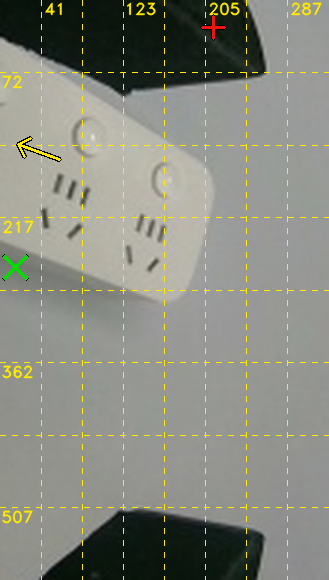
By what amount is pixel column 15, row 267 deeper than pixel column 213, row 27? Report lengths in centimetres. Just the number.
17.2
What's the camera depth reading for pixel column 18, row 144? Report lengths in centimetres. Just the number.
22.0
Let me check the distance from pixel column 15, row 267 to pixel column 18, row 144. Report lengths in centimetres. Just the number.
5.7
